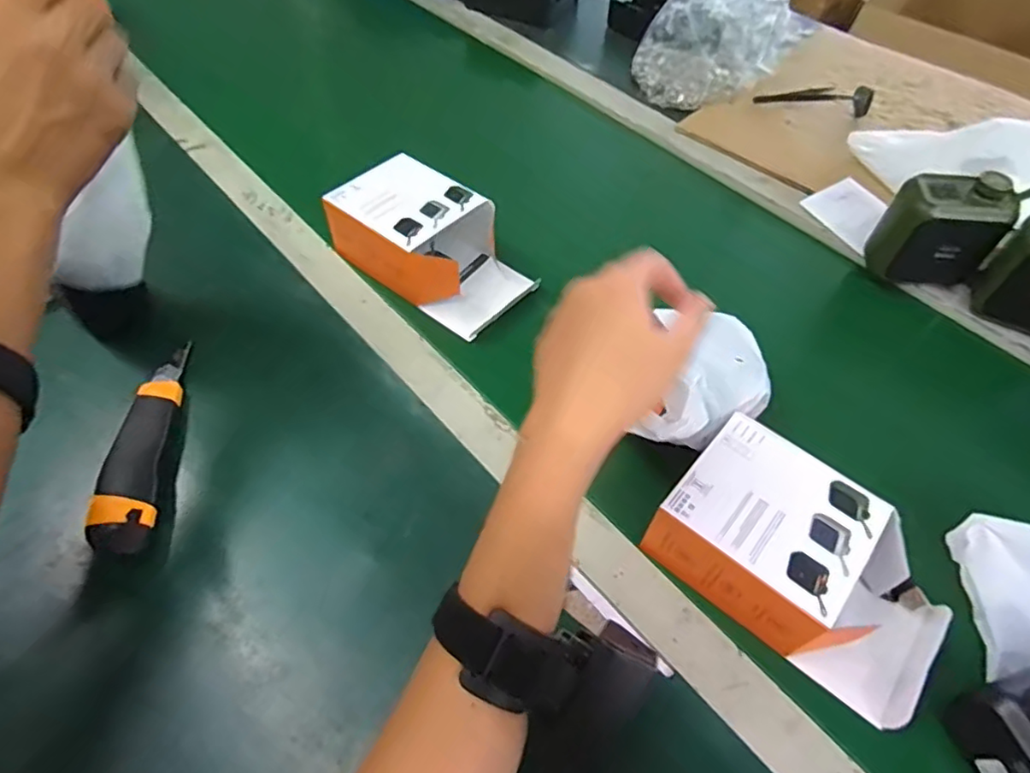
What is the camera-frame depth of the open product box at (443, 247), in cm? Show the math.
Opposite edges: (345, 182), (520, 300)
Actual size across the view ≈ 19.4 cm
Size in the image = √((520 − 345)² + (300 − 182)²) = 211 px
Focal length ≈ 590 px
Depth = focal length × actual size / size in the image = 590 × 19.4 / 211 = 54.2 cm
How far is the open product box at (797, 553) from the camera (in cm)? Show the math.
Opposite edges: (687, 469), (937, 656)
Actual size across the view ≈ 19.7 cm
Size in the image = √((937 − 687)² + (656 − 469)²) = 312 px
Depth = focal length × actual size / size in the image = 590 × 19.7 / 312 = 37.3 cm
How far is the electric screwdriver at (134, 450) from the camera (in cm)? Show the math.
Opposite edges: (185, 344), (138, 555)
Actual size across the view ≈ 15.6 cm
Size in the image = √((185 − 138)² + (555 − 344)²) = 216 px
Depth = focal length × actual size / size in the image = 590 × 15.6 / 216 = 42.6 cm
